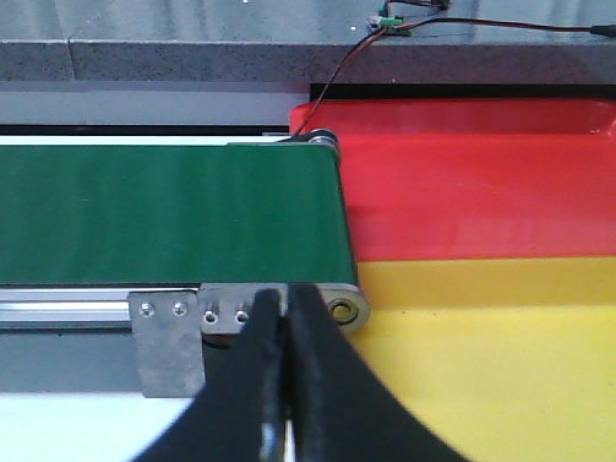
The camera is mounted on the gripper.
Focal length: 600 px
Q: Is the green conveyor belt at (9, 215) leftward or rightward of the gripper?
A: Left.
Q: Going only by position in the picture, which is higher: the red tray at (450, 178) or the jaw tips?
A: The red tray at (450, 178) is higher in the picture.
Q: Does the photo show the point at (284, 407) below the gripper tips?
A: Yes.
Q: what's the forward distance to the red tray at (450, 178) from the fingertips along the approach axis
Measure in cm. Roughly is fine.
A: 38 cm more.
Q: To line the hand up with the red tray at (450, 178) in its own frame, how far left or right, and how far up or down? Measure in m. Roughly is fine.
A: It's 0.14 m to the right and 0.12 m down in the gripper's frame.
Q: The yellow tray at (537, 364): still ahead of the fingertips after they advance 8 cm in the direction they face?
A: yes
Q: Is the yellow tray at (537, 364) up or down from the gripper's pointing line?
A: Go down.
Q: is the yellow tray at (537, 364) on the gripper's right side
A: yes
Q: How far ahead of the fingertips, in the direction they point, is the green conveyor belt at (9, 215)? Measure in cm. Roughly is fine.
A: 21 cm forward.
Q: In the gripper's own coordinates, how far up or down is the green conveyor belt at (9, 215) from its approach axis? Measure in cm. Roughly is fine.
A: It's 7 cm down.
